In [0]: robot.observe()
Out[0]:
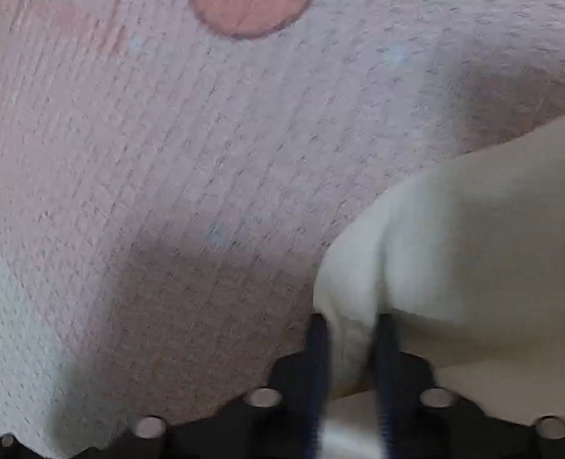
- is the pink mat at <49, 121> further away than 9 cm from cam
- Yep
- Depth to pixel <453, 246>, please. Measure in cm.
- 11 cm
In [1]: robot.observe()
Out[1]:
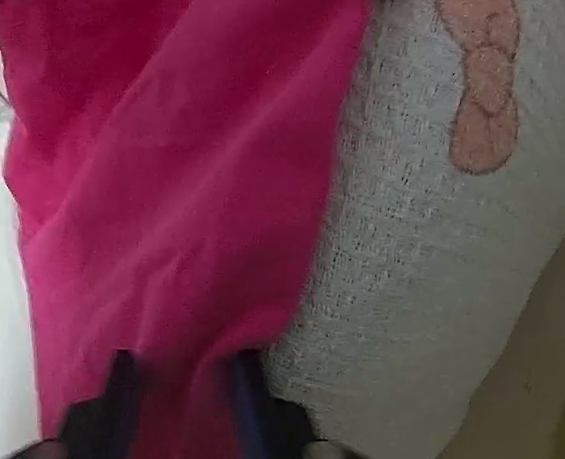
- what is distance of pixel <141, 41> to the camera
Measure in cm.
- 16 cm
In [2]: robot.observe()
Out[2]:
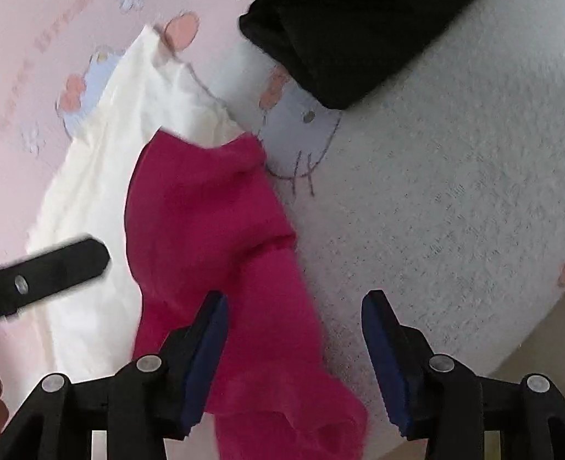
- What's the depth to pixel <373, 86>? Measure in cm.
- 17 cm
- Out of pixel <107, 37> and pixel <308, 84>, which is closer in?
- Pixel <308, 84>
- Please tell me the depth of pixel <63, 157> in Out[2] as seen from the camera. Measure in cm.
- 48 cm
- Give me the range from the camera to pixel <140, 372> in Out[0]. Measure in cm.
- 13 cm
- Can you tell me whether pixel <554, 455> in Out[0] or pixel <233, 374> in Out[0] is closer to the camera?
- Pixel <554, 455> in Out[0]
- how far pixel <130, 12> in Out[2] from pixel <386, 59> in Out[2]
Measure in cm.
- 44 cm
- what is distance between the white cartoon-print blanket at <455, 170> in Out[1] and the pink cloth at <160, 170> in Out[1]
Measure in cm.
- 9 cm
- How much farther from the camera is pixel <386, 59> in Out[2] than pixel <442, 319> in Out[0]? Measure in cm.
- 6 cm
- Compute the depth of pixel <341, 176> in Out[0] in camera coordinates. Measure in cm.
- 12 cm
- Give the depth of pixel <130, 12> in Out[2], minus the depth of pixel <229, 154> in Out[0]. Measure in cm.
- 26 cm
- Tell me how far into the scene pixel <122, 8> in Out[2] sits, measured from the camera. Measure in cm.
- 39 cm
